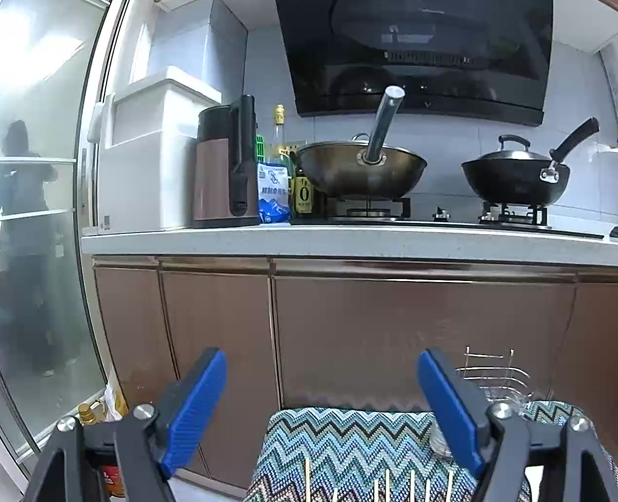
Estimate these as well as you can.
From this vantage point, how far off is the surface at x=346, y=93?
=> 90.2 cm.
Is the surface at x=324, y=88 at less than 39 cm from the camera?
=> No.
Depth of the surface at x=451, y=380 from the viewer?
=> 8.4 cm.
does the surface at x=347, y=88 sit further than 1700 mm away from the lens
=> No.
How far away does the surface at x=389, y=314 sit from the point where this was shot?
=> 47.0 cm.
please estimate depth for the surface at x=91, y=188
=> 77.5 cm.
